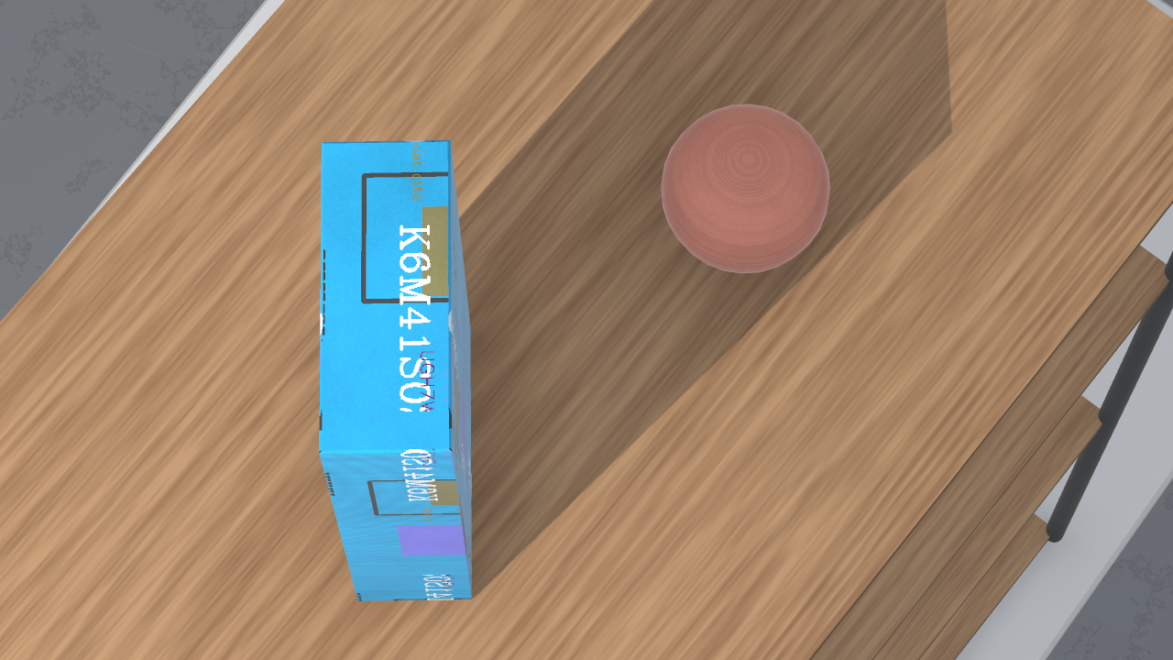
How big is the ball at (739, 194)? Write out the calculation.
True size ≈ 5.6 cm
Opposite edges: (686, 248), (804, 129)
Size in the image = √((804 - 686)² + (248 - 129)²) = 168 px
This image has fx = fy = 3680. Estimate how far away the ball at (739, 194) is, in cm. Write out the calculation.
Distance = focal length · true size / size in the image = 3680 · 5.6 / 168 = 122.7 cm
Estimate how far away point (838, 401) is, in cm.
124.6
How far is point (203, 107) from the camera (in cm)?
127.8
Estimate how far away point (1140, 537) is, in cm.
270.6
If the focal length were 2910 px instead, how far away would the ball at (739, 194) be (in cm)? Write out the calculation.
Distance = focal length · true size / size in the image = 2910 · 5.6 / 168 = 97.0 cm
